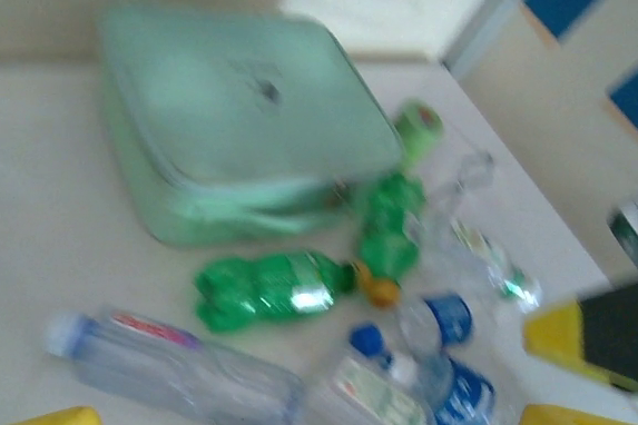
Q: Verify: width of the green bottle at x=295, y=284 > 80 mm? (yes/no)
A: no
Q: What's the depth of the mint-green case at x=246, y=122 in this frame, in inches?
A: Estimated at 14.9 in.
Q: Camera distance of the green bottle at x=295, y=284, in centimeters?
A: The green bottle at x=295, y=284 sits about 35.2 cm away.
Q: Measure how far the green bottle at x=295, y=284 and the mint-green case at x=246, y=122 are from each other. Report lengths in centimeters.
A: My estimate is 14.8 cm.
